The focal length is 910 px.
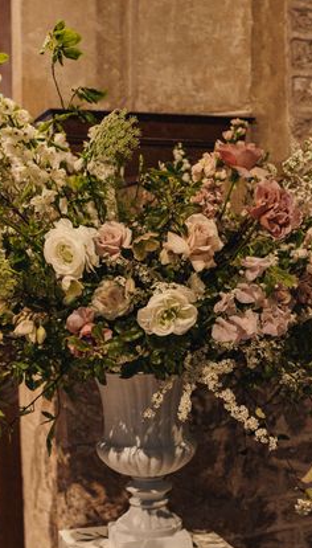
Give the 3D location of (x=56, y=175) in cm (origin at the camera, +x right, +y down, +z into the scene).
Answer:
(-20, -20, 185)

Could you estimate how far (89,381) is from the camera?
2428 mm

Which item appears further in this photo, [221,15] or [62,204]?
[221,15]

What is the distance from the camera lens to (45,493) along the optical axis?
2.54m

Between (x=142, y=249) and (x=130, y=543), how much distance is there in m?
0.70

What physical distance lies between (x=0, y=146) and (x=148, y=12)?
0.91 m

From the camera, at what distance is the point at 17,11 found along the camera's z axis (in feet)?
8.46

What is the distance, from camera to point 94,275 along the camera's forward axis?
1.79 metres

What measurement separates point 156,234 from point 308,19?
1181 mm

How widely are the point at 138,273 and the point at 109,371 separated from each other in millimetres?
212

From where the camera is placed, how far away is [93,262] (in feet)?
5.66

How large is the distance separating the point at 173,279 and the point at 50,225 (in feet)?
0.91

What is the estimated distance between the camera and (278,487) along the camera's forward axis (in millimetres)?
2678

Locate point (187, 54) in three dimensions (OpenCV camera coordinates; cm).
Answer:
(9, -61, 258)

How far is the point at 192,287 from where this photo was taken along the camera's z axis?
5.88 ft

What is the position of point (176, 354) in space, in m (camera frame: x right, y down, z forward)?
(0.04, 0.16, 1.80)

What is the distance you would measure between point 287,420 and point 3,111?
131 cm

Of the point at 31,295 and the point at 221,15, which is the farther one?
the point at 221,15

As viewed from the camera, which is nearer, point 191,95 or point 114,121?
point 114,121

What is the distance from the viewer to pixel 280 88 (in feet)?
8.71

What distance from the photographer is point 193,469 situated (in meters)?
2.57
